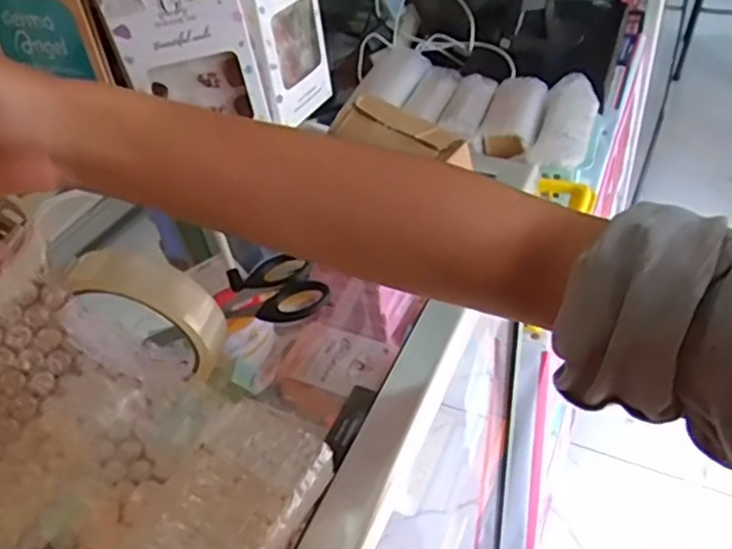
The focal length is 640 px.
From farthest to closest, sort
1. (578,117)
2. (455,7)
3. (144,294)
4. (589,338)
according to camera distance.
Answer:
(455,7) → (578,117) → (144,294) → (589,338)

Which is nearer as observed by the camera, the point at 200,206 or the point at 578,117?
the point at 200,206

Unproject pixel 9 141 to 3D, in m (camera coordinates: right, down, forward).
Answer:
(-0.136, -0.051, 0.256)

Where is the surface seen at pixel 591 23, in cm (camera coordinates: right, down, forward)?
(38.8, -43.2, 108.7)

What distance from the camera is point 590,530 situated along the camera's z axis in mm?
1325

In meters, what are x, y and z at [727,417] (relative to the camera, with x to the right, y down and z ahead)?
(0.140, 0.055, 0.241)

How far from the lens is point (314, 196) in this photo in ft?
0.928

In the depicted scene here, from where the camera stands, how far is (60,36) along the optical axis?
355 mm

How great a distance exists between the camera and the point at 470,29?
111.4 cm

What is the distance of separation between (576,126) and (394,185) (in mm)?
560

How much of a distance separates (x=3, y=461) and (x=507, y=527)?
0.961 metres

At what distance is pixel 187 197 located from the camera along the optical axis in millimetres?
286

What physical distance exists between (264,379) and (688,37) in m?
2.184

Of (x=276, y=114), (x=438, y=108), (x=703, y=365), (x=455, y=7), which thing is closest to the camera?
(x=703, y=365)

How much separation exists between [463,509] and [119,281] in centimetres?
105.5

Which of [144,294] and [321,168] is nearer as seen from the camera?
[321,168]

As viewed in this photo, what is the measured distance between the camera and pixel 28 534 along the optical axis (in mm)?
305

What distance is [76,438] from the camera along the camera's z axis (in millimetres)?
314

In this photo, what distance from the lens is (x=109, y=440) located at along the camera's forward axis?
1.048 ft

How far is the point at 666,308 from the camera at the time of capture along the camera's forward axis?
0.811 feet

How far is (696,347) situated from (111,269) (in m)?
0.280

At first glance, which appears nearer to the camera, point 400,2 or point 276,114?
point 276,114
